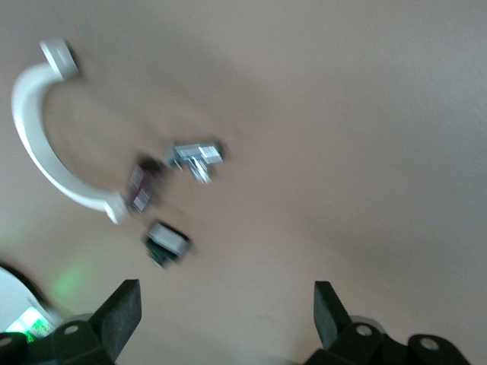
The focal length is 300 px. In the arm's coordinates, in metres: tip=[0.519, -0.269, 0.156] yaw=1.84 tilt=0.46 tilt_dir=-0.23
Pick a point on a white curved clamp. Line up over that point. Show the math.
White curved clamp: pixel (34, 81)
Going straight down, the gripper lands at: (271, 172)
Error right in the image ≈ -0.240 m
Error up in the image ≈ 0.090 m
Image right, in the arm's axes = (cos(yaw), sin(yaw)) = (cos(1.84), sin(1.84)) = (-0.266, 0.964)
Image up, in the arm's axes = (-sin(yaw), cos(yaw)) = (-0.964, -0.266)
Move = error right · image right + error up · image up = -0.240 · (-0.266, 0.964) + 0.090 · (-0.964, -0.266) = (-0.023, -0.255) m
Target = tip + move = (0.519, -0.269) + (-0.023, -0.255) = (0.496, -0.524) m
Distance to move = √((-0.023)² + (-0.255)²) = 0.256 m
Lined up already (within 0.02 m)? 0.256 ≥ 0.02, so no
